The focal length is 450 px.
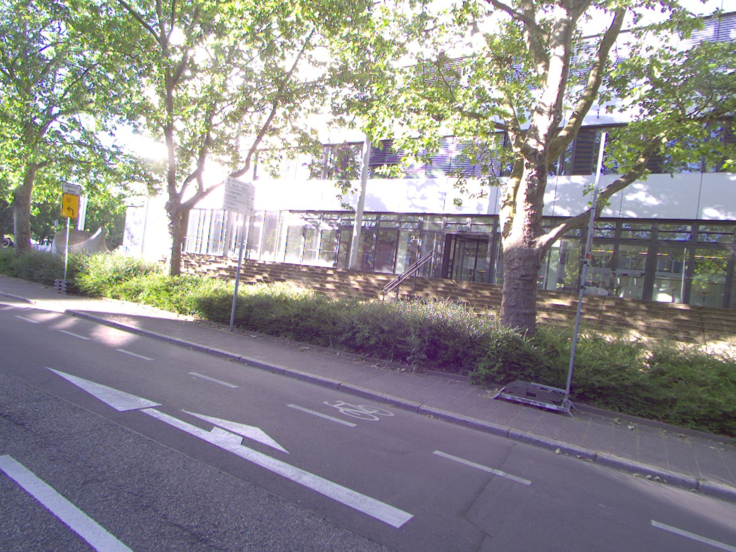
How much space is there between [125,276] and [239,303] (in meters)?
5.23

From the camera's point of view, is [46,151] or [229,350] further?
[46,151]

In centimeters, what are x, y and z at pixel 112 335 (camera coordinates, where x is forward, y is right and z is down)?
(913, -524, 118)

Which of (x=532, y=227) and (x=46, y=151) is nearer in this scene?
(x=532, y=227)

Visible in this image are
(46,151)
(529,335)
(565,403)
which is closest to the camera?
(565,403)

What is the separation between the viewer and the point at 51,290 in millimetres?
15647

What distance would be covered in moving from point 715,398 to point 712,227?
18.3m

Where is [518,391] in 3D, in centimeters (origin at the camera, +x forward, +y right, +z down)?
(713, 235, 174)

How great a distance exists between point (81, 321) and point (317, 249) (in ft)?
53.9

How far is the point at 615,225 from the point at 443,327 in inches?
724

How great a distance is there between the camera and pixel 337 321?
1002 cm

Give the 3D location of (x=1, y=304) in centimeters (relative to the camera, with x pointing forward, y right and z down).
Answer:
(1145, -952, 71)

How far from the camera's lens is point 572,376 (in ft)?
23.2

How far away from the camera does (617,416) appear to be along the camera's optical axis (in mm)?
6966

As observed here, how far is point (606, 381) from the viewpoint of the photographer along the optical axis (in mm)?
7163

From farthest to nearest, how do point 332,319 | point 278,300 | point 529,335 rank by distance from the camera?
point 278,300
point 332,319
point 529,335

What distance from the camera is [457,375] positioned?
8.30 meters

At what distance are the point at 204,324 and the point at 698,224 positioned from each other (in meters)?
17.9

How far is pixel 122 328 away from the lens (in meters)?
10.1

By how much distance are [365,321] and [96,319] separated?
261 inches

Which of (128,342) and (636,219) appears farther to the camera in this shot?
(636,219)

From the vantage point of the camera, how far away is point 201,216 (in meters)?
33.3

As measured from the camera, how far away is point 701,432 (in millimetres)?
6477
